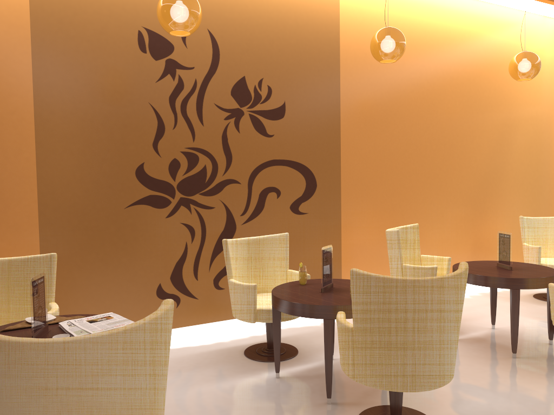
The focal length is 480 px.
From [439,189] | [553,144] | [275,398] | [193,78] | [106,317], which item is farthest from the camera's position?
[553,144]

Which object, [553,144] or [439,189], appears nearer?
[439,189]

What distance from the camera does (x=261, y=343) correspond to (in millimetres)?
4412

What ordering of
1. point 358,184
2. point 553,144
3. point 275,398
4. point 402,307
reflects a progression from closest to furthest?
point 402,307 → point 275,398 → point 358,184 → point 553,144

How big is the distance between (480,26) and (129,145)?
4939 mm

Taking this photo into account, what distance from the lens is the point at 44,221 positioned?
4049 mm

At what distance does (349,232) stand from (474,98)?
2675 millimetres

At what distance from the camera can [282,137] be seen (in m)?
5.08

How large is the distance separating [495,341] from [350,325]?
237 cm

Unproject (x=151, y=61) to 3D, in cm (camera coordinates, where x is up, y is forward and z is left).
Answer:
(134, 441, 116)

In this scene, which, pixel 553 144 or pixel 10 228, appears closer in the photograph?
pixel 10 228

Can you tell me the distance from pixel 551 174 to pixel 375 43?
4799 mm

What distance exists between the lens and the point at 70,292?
4169mm

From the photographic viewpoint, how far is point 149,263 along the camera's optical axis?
4.48m

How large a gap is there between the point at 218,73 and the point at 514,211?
476 cm

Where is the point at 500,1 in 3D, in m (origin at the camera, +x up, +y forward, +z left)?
(2.78, 6.47, -3.01)

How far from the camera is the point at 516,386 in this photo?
3.45 metres

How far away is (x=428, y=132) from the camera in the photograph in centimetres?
607

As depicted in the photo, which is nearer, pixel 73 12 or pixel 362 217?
pixel 73 12

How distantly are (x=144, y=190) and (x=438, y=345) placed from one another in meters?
2.93

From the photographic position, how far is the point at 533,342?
437 centimetres

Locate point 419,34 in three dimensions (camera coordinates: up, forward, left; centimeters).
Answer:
(214, 593, -175)

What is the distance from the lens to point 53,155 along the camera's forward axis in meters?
4.06
